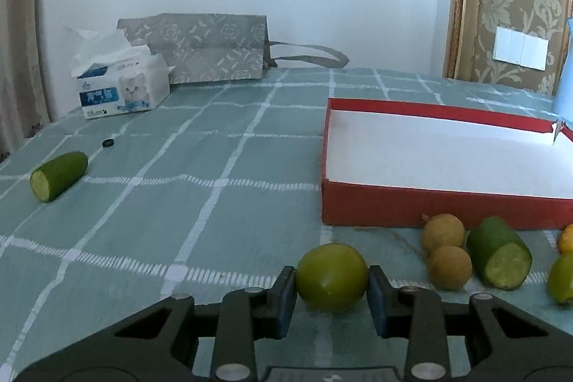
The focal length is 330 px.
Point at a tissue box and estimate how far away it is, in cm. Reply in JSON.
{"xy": [135, 84], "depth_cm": 40.0}
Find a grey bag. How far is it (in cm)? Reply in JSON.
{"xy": [204, 46], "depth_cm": 50.8}
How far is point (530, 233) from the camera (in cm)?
22.7
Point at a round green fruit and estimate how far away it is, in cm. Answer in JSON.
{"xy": [330, 275], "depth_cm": 13.4}
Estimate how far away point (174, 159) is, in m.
0.302
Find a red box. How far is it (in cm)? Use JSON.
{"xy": [397, 162], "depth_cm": 30.8}
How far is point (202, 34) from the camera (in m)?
0.497
